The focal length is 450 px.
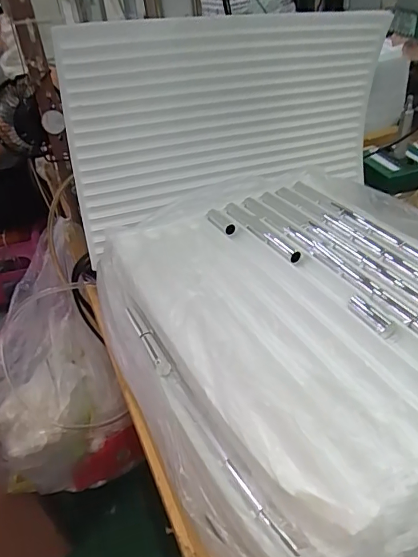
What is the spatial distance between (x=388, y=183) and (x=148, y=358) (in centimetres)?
60.8

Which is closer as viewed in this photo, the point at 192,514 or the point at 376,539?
the point at 376,539

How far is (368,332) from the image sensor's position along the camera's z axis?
41.6 cm

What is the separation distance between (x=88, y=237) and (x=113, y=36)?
0.898 feet

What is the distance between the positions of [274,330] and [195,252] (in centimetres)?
16.2

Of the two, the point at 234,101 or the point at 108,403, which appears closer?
the point at 234,101

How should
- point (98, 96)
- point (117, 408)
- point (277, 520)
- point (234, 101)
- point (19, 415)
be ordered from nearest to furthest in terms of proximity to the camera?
1. point (277, 520)
2. point (98, 96)
3. point (234, 101)
4. point (19, 415)
5. point (117, 408)

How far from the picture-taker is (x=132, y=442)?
91.7cm

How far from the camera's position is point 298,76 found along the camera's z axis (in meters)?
0.67

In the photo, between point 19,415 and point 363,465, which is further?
point 19,415

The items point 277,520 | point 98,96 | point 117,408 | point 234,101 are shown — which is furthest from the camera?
point 117,408

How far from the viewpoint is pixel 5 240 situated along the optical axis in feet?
4.13

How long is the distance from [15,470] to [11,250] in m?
0.69

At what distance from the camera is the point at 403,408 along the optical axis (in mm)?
351

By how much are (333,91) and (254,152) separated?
6.08 inches

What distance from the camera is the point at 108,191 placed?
2.113ft

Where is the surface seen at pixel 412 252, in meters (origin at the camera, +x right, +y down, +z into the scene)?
(0.237, -0.030, 0.524)

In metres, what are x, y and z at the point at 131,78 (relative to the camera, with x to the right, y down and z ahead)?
(-0.098, -0.253, 0.567)

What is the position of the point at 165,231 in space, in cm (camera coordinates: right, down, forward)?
(-5.6, -6.2, 59.0)

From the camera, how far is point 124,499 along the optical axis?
111.0 centimetres

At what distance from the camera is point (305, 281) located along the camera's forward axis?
0.49 m

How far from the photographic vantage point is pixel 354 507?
0.937ft

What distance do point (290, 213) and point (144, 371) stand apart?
0.948ft
